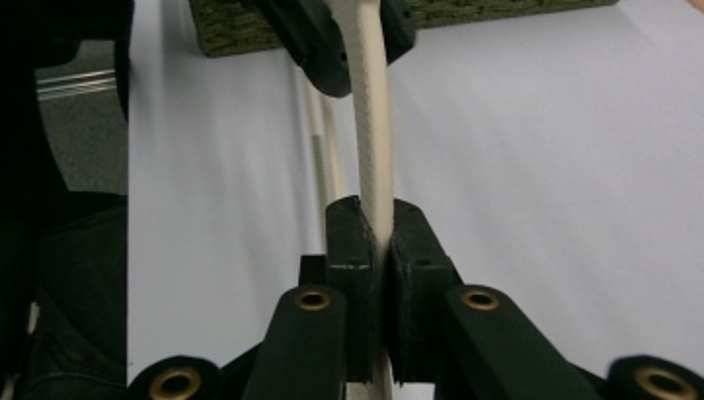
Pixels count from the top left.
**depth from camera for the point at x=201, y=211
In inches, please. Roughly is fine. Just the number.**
10

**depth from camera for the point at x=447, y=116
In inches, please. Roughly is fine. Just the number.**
12

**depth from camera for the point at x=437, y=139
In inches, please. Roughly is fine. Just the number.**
11

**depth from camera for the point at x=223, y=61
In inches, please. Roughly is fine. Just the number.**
13

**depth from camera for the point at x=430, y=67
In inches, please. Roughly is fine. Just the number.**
13

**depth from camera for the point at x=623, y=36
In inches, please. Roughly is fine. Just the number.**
15

